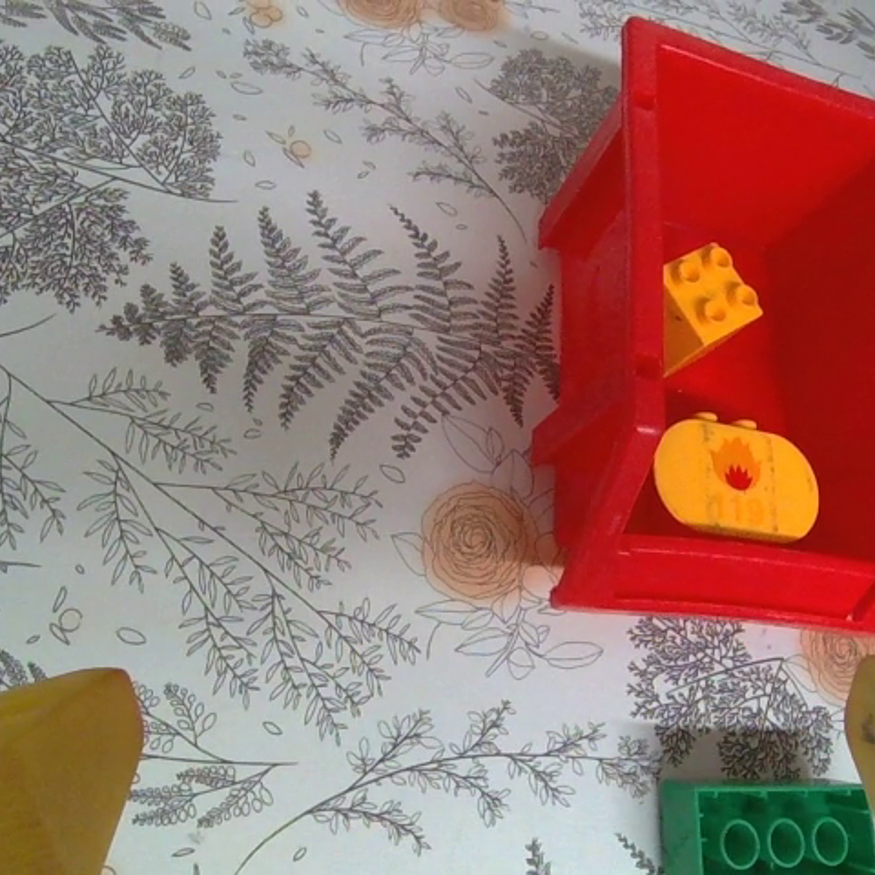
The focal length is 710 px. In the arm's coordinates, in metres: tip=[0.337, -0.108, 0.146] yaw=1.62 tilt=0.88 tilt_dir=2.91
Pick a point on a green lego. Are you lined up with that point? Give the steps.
Green lego: pixel (720, 828)
Spot straight below the gripper: (350, 712)
Gap right in the picture ≈ 0.107 m
Gap up in the picture ≈ -0.032 m
Picture right, in the arm's axes = (cos(yaw), sin(yaw)) = (cos(1.62), sin(1.62)) = (-0.049, 0.999)
Picture up, in the arm's axes = (-sin(yaw), cos(yaw)) = (-0.999, -0.049)
Move = gap right · picture right + gap up · picture up = 0.107 · (-0.049, 0.999) + (-0.032) · (-0.999, -0.049) = (0.027, 0.108) m
Goal = tip + move = (0.337, -0.108) + (0.027, 0.108) = (0.364, 0.000) m
Length of the move = √(0.027² + 0.108²) = 0.111 m
Lined up (within 0.02 m)? 0.111 ≥ 0.02, so no
